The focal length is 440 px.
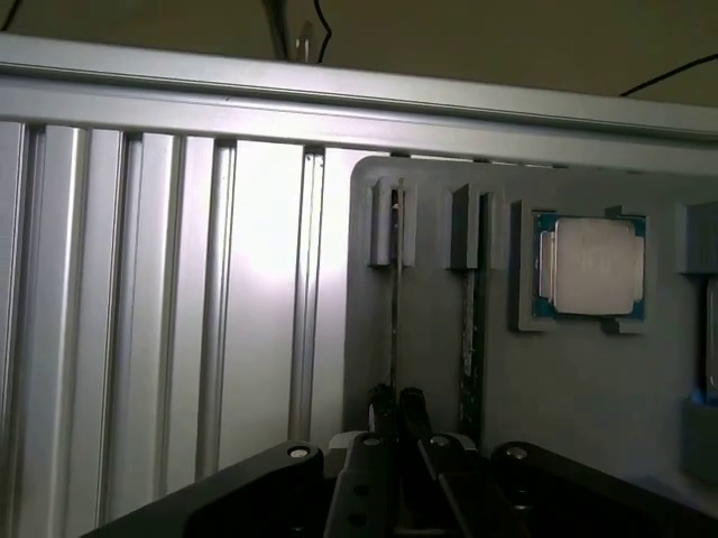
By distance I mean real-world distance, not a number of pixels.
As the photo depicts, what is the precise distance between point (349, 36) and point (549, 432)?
41.50 inches

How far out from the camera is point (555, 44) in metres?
1.09

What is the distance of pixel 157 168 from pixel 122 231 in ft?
0.10

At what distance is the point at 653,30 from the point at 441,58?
57.5 cm

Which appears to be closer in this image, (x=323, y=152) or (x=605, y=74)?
(x=323, y=152)

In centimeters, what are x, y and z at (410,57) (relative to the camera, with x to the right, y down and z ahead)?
(12.4, -51.8, 105.1)

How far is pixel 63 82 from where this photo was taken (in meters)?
0.19

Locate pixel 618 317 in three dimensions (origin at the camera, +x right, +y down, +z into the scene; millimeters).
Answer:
(117, 20, 197)

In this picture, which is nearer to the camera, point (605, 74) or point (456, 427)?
point (456, 427)

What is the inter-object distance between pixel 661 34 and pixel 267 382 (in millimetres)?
1413

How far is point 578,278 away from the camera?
0.19 m

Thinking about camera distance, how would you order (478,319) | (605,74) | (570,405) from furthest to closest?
(605,74)
(570,405)
(478,319)

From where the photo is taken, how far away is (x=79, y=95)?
187 mm

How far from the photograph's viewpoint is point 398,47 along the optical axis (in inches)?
41.29

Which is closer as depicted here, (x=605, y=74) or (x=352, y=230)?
(x=352, y=230)

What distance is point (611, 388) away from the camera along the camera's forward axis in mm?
205

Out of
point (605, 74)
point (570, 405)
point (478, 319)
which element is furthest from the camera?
point (605, 74)

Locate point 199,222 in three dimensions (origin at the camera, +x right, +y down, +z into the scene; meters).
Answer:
(-0.069, -0.022, 0.192)

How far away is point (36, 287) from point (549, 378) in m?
0.23

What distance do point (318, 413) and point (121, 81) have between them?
16.7cm

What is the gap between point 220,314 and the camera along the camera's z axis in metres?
0.19

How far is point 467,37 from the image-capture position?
1069 millimetres

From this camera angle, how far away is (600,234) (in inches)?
7.54
